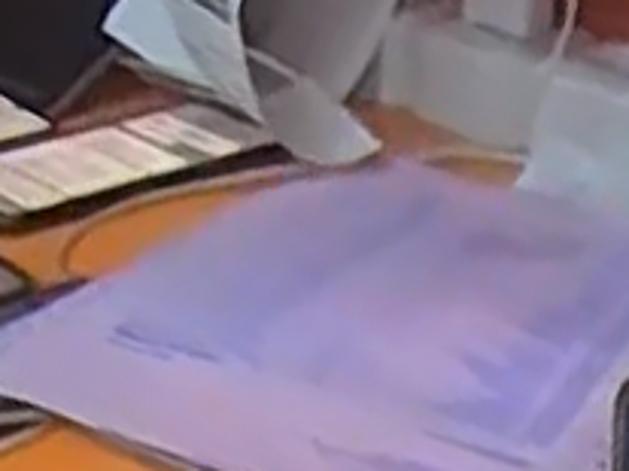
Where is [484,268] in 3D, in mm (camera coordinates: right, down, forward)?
(71, 14, 805)

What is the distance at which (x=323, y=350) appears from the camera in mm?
733

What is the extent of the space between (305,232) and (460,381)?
0.446 feet

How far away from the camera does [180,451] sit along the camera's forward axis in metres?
0.690

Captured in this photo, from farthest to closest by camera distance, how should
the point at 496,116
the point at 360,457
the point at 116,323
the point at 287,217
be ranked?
the point at 496,116 > the point at 287,217 > the point at 116,323 > the point at 360,457

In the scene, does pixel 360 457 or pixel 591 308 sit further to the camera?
pixel 591 308

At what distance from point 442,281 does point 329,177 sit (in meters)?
0.123

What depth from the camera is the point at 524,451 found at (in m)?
0.678

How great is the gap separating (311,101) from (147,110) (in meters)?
0.119

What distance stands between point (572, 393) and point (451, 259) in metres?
0.116

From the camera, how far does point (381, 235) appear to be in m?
0.830

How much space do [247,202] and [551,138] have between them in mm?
168

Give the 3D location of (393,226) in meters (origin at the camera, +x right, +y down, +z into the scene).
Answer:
(0.034, -0.004, 0.837)

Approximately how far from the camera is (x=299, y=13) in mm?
1089

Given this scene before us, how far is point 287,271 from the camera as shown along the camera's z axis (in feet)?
2.588

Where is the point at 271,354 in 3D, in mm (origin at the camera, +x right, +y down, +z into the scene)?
(-16, 45, 732)

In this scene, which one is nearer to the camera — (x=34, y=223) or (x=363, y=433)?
(x=363, y=433)

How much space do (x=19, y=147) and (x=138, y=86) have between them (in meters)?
0.089

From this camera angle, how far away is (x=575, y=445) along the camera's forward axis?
68.4 centimetres

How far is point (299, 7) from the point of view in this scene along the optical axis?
1090 mm

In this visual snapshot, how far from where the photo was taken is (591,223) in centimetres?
86.3

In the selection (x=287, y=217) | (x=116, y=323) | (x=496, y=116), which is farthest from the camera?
(x=496, y=116)
